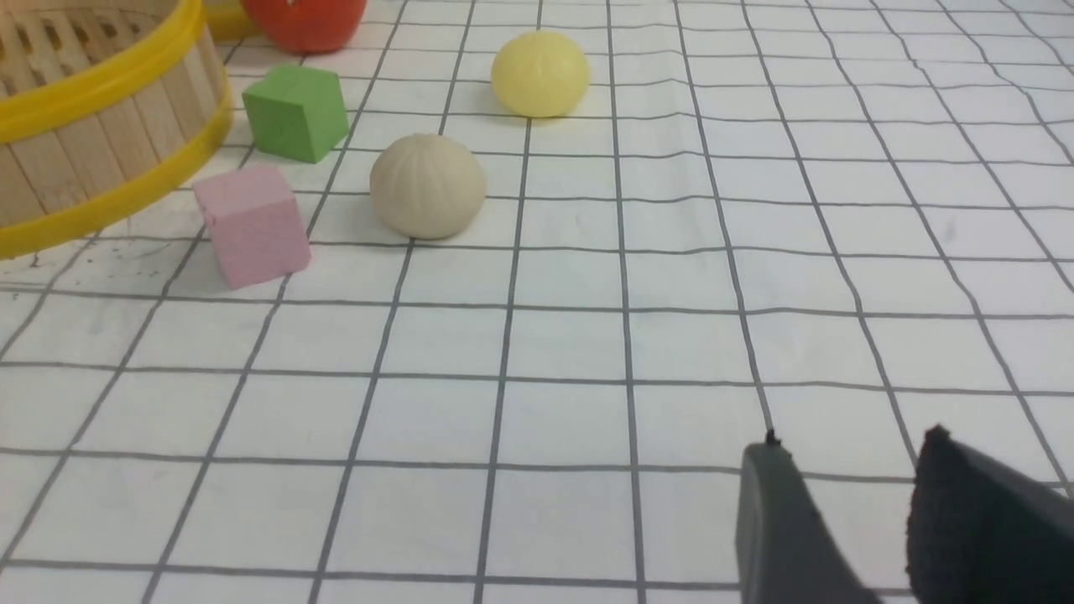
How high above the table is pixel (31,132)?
5.4 cm.

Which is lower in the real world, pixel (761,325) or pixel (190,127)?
Pixel (761,325).

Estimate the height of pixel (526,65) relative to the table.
3.3 cm.

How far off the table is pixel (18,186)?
3.3 cm.

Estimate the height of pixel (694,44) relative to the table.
0.0 cm.

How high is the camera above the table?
21.6 cm.

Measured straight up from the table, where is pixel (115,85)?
5.9 cm.

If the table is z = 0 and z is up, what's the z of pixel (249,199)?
3.7 cm.

